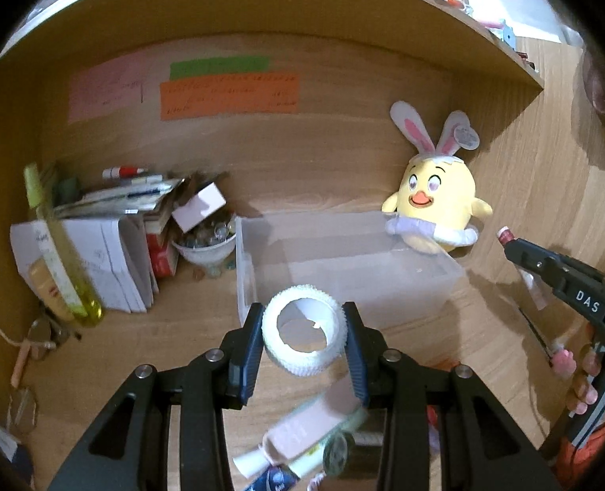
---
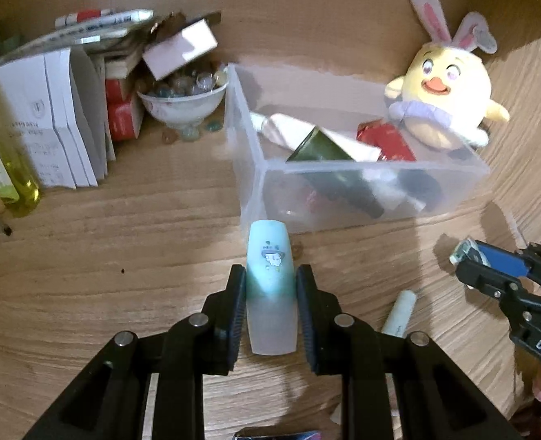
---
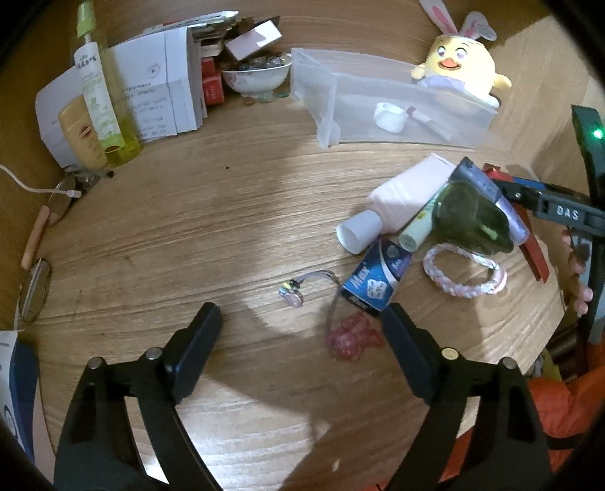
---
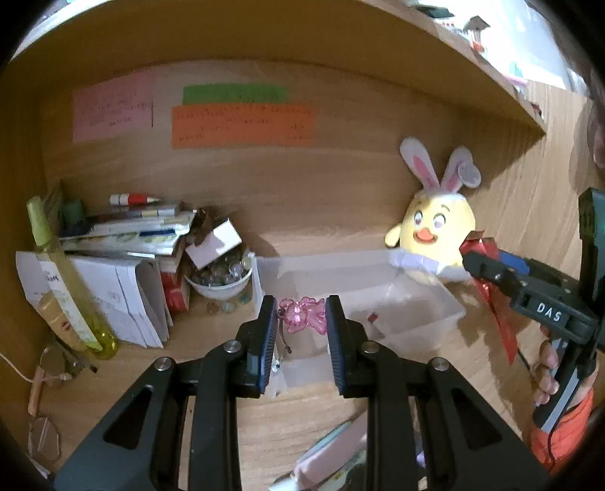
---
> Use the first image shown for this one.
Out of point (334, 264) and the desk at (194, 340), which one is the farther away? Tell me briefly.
Point (334, 264) is more distant.
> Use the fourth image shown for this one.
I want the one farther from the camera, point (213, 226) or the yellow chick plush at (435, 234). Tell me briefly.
Farther: the yellow chick plush at (435, 234)
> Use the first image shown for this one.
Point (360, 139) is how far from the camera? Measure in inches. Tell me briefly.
That's 15.3 inches.
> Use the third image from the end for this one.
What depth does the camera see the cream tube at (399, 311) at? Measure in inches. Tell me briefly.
That's 5.9 inches.
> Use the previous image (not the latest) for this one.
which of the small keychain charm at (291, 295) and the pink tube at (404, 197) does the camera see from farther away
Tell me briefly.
The pink tube lies farther out.
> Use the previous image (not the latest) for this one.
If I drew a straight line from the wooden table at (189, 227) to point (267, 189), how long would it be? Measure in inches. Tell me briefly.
Somewhere around 2.6 inches.
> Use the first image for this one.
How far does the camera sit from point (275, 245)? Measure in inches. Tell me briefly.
13.6 inches, roughly.
